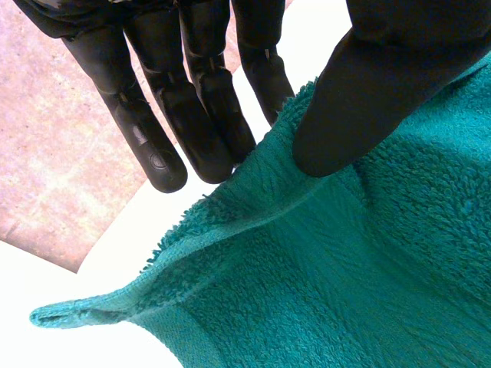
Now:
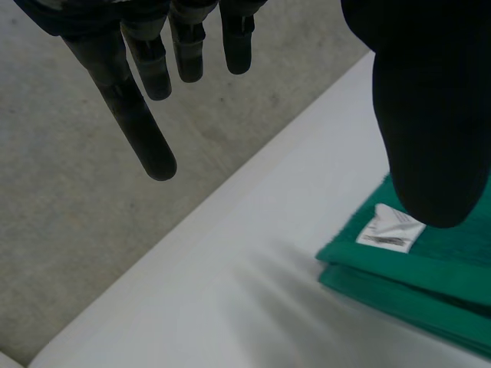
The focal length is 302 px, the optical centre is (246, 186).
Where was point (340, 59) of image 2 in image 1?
out of view
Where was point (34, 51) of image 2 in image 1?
out of view
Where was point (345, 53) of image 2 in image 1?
out of view
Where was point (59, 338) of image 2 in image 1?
[99, 244]
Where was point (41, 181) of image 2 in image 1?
[35, 83]
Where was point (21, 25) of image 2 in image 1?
out of view
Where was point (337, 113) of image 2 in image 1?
out of view
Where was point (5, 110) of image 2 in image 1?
out of view
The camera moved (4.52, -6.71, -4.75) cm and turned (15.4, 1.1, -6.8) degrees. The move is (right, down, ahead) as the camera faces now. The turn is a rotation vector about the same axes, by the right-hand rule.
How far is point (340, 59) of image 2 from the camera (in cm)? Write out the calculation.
In image 1: out of view, so can't triangulate
Depth by eye ≈ 81.5 cm
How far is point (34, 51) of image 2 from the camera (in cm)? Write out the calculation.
In image 1: out of view, so can't triangulate
Depth by eye ≈ 55.5 cm
